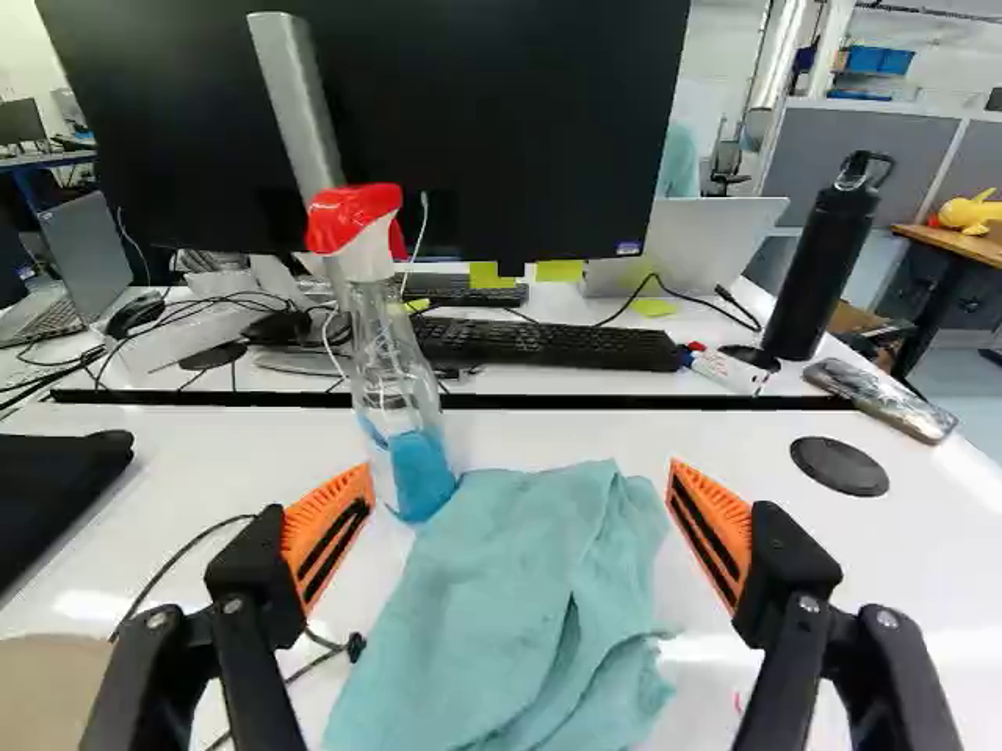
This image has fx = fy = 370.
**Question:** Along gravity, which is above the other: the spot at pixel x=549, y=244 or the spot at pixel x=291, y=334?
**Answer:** the spot at pixel x=549, y=244

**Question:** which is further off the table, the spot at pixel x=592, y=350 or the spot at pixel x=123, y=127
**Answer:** the spot at pixel x=123, y=127

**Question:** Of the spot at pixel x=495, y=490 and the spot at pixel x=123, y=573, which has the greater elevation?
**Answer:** the spot at pixel x=495, y=490

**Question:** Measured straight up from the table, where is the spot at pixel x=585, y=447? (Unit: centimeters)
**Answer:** 0.0 centimeters

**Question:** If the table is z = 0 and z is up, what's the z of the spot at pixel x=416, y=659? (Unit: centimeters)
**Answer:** 2.4 centimeters

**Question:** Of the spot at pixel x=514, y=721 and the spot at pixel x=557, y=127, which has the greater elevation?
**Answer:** the spot at pixel x=557, y=127

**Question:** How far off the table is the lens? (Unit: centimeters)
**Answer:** 29.6 centimeters

